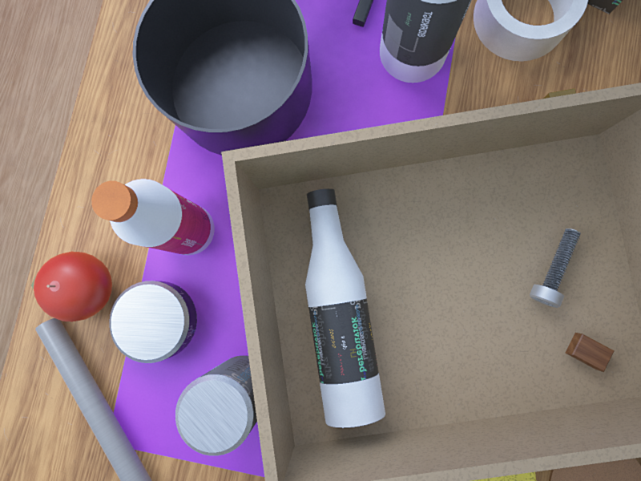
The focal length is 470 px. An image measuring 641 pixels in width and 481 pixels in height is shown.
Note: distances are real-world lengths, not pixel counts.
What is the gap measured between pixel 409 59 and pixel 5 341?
154.8 centimetres

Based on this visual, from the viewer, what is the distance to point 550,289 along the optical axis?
0.473 m

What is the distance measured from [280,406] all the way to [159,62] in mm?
380

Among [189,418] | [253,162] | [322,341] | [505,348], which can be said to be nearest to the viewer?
[189,418]

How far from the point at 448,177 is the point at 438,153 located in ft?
0.125

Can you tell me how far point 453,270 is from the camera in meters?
0.509

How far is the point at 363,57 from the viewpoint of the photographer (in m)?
0.541

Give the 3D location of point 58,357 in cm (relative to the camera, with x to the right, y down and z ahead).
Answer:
(-27.7, 12.3, 49.9)

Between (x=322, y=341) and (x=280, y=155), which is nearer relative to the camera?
(x=280, y=155)

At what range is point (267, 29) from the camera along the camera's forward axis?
54.7 cm

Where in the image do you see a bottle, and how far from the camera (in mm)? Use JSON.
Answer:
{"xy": [340, 322], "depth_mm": 450}

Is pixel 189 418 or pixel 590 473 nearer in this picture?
pixel 189 418

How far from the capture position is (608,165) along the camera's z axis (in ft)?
1.668

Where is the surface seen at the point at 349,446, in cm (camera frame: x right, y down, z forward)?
(2.9, 20.5, 46.9)

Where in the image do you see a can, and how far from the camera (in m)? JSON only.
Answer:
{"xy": [218, 408], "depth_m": 0.390}

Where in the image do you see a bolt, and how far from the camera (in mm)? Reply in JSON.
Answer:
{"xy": [556, 271], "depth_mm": 484}

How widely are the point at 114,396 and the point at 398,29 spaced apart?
0.482 meters

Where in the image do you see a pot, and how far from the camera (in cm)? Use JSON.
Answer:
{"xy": [226, 69], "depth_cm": 54.4}

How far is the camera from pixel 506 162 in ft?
1.699

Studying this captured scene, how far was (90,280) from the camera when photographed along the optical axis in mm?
475

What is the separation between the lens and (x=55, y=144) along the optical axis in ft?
5.030
